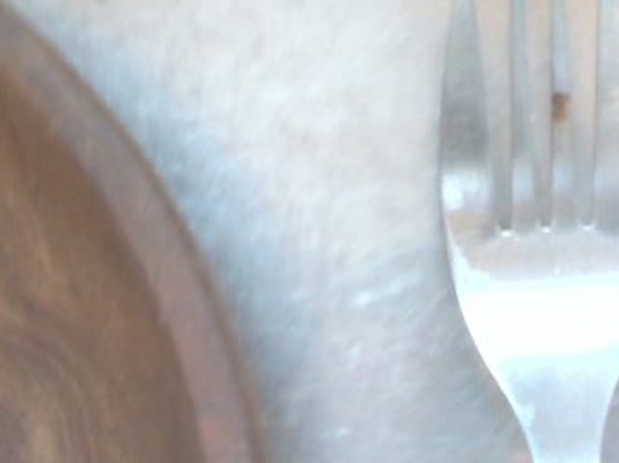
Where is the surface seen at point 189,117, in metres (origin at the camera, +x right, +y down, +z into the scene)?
(-0.016, -0.015, 0.147)

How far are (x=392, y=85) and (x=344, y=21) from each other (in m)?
0.010

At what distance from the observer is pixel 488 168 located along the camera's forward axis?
141mm

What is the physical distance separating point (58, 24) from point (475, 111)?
55 mm

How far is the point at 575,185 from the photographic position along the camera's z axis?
0.458 ft

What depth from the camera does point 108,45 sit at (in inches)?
5.80

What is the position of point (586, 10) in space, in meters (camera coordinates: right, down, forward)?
(0.035, -0.028, 0.141)

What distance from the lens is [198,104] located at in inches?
5.78

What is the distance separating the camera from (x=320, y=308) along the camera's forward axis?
14.6 cm

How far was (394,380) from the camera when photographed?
14.5cm

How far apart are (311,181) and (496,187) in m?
0.024

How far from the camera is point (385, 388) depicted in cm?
14.5

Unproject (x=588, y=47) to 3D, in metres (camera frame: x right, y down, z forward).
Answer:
(0.035, -0.023, 0.141)

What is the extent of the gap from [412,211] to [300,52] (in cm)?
2.5

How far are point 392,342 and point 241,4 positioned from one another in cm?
4.8

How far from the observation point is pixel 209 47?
147mm

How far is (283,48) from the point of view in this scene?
14.6 centimetres

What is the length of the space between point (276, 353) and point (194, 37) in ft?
0.139
